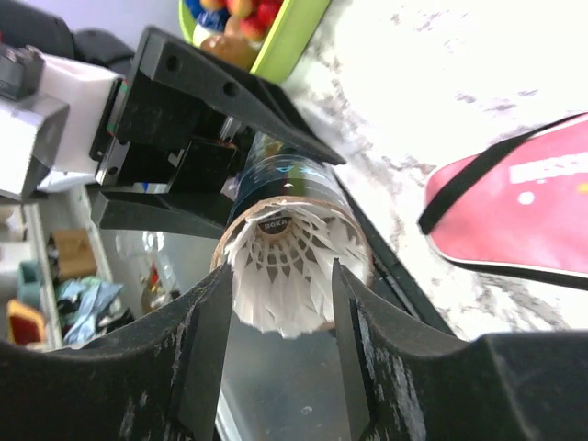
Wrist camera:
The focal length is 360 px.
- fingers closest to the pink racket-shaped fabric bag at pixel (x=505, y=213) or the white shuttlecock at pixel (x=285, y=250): the white shuttlecock
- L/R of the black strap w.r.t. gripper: right
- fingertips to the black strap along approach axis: 16.2 cm
